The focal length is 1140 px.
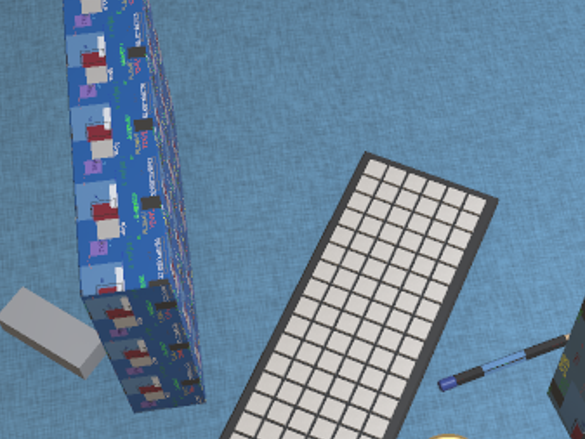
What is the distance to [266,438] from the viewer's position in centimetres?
89.8

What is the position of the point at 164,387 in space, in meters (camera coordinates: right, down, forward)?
(-0.101, 0.132, 0.897)

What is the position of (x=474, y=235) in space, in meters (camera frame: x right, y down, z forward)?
(0.159, 0.013, 0.991)

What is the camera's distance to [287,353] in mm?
937

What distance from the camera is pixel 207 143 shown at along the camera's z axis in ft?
3.514

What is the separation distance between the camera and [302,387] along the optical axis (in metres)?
0.923

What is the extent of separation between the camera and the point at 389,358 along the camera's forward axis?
3.050 feet

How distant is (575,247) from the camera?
3.269ft

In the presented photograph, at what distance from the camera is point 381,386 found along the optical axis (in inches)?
36.23

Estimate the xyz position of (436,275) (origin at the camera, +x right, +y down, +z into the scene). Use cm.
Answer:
(12.3, 4.7, 96.9)

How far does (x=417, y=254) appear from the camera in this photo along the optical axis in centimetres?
98.4

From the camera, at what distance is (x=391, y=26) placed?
3.723ft
